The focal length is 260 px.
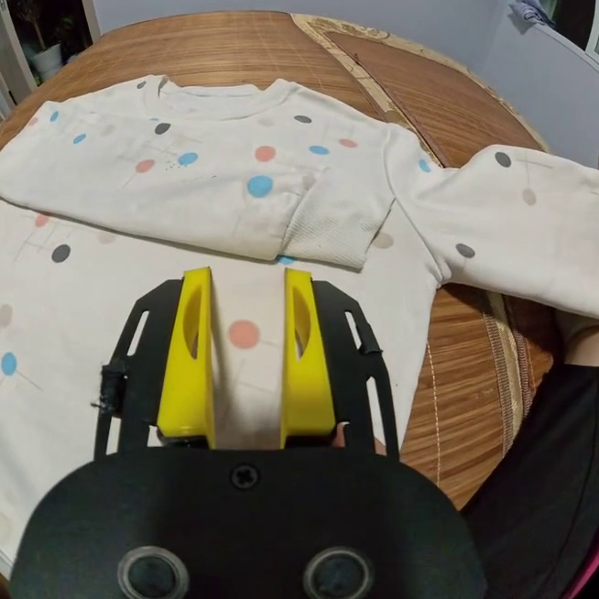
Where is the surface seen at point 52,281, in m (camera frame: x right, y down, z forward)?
(-0.202, -0.012, 0.146)

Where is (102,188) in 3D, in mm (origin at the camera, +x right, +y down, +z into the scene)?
(-190, -109, 185)

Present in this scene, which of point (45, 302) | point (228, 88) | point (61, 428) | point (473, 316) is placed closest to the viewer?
point (61, 428)

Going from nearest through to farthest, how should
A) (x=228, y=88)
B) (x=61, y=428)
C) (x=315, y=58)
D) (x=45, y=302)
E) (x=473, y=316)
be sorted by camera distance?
(x=61, y=428) < (x=45, y=302) < (x=473, y=316) < (x=228, y=88) < (x=315, y=58)

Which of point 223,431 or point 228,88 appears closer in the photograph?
point 223,431

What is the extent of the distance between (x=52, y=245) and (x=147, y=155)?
13.7cm

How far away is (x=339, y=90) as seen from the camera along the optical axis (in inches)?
13.53

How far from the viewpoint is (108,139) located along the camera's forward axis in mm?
213

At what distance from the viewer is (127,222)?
17.7 centimetres

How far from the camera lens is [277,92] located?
0.937 ft

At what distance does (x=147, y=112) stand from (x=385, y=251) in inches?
13.78

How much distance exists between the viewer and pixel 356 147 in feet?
0.867

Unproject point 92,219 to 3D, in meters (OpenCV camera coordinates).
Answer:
(-0.182, -0.071, 0.172)

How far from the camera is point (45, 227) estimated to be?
0.161 m

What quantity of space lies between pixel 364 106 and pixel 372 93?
0.248 ft

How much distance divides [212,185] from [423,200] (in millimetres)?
201

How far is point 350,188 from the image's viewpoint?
0.723ft

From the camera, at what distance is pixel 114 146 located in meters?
0.210

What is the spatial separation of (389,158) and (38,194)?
399 mm

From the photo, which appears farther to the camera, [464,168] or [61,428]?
[464,168]

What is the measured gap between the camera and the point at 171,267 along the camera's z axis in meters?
0.173

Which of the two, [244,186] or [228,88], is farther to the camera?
[228,88]

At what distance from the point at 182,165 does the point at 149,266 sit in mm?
118
